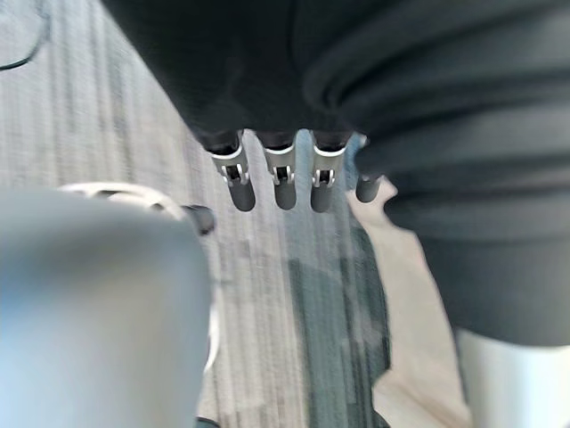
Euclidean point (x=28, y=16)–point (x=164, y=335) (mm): 686
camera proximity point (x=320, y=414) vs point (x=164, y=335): point (x=164, y=335)
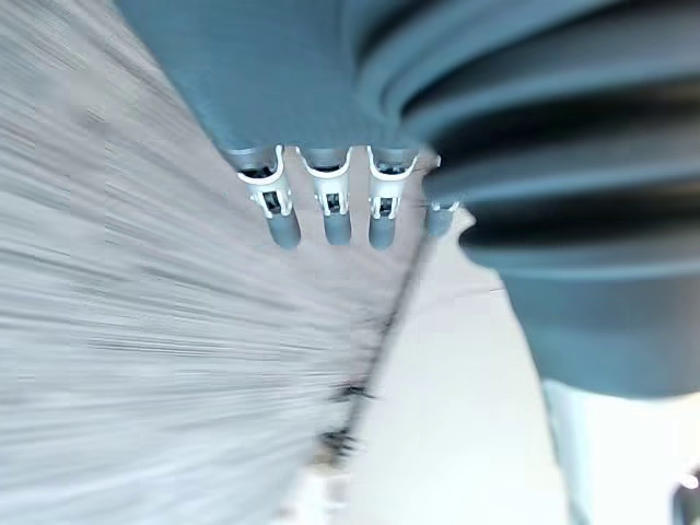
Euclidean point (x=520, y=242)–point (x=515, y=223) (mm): 6
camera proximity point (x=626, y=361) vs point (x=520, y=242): point (x=520, y=242)
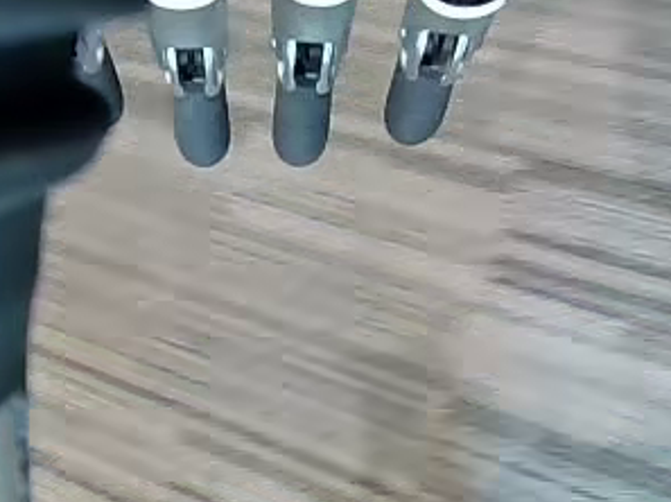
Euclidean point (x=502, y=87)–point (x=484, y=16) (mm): 461
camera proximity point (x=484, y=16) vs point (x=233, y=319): point (x=484, y=16)
